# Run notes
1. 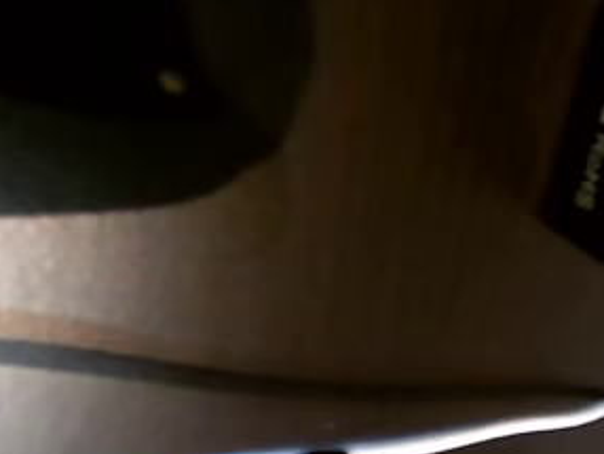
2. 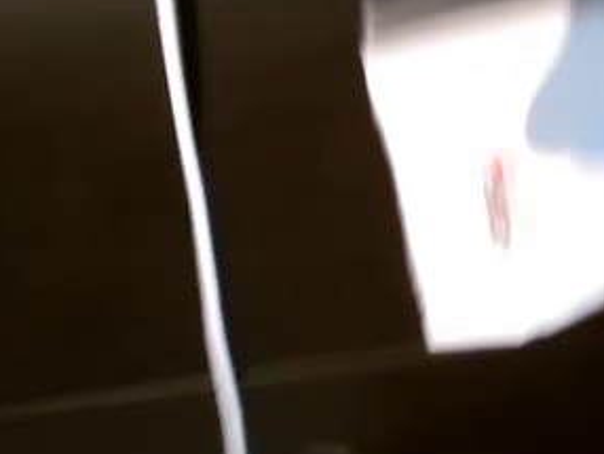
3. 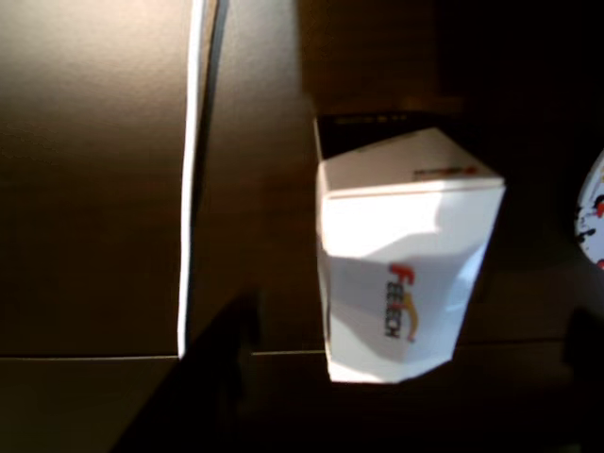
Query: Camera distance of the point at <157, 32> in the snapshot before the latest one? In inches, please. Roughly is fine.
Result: 8 in.
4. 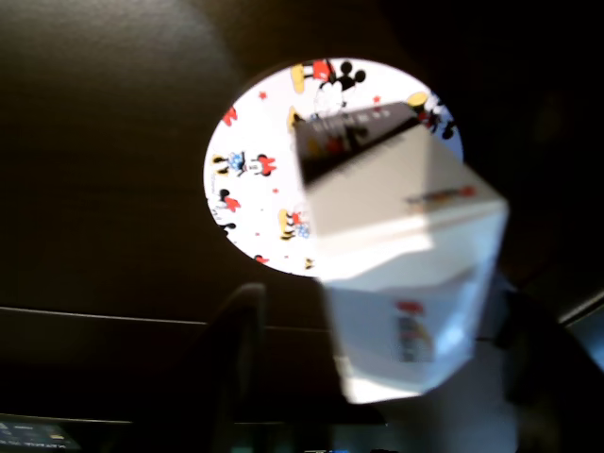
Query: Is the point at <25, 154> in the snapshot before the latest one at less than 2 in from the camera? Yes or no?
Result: no
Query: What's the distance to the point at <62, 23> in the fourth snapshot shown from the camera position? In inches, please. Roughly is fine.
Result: Somewhere near 4 in.
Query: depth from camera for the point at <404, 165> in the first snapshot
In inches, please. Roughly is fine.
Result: I'd say 4 in.
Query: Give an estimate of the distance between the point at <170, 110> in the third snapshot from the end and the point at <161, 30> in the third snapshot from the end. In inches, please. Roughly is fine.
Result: Somewhere around 1 in.
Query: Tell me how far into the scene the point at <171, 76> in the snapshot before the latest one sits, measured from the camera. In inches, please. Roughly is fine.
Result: The depth is 4 in.
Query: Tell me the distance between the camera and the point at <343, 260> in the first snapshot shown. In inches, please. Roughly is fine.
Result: 5 in.
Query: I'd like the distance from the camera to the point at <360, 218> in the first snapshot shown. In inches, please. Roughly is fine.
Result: It's roughly 4 in from the lens.
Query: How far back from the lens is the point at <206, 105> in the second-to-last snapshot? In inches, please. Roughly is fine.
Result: I'd estimate 4 in.
